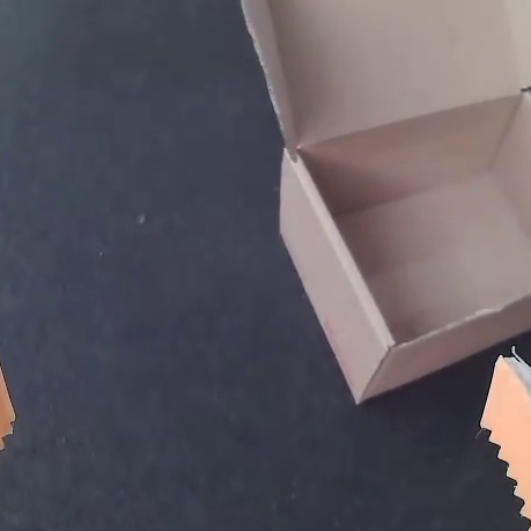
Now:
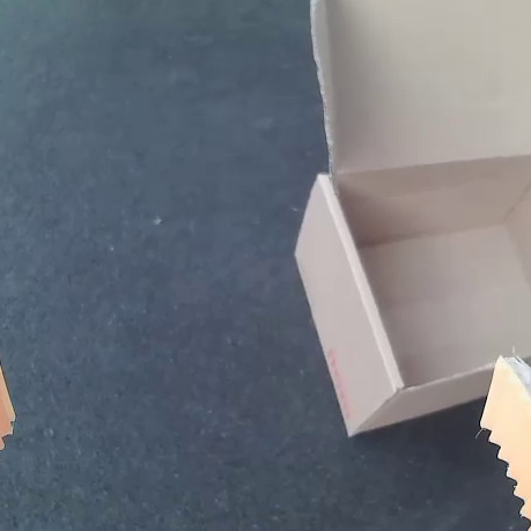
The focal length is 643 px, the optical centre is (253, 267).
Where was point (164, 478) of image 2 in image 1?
[178, 469]
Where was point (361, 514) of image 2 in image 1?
[378, 480]
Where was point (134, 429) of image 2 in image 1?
[143, 425]
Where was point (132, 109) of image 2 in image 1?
[104, 115]
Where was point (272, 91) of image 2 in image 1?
[239, 77]
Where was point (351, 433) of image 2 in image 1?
[358, 400]
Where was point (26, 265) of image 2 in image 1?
[20, 281]
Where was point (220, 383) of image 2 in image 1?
[221, 368]
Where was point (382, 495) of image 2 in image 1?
[397, 459]
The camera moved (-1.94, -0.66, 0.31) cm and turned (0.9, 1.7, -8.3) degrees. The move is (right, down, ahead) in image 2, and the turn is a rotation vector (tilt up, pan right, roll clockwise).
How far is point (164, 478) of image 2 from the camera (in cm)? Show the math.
Match in image 1: (178, 469)
Lens distortion: too large to triangulate
Estimated depth ~ 34.2 cm
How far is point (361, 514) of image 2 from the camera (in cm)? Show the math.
Match in image 1: (378, 480)
Lens distortion: too large to triangulate
Estimated depth ~ 34.3 cm
